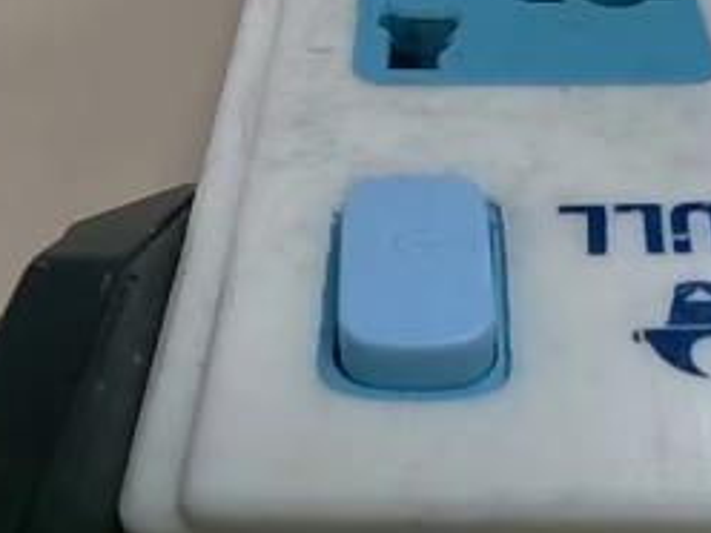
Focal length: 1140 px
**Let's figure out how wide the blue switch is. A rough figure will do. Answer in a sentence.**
In reality, the blue switch is 1 cm wide.

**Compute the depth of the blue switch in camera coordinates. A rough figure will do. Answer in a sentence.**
Measured from the camera, the blue switch is 7 cm away.

